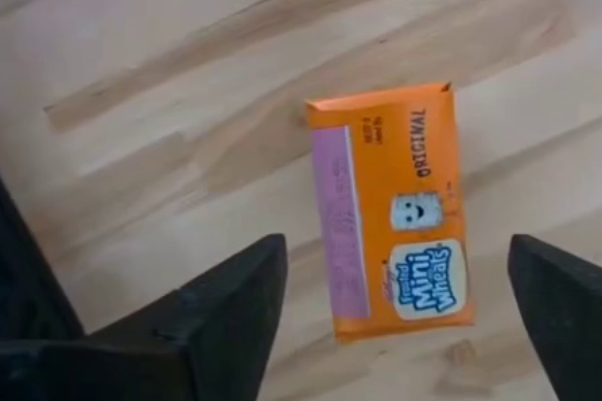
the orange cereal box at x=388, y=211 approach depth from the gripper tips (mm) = 13
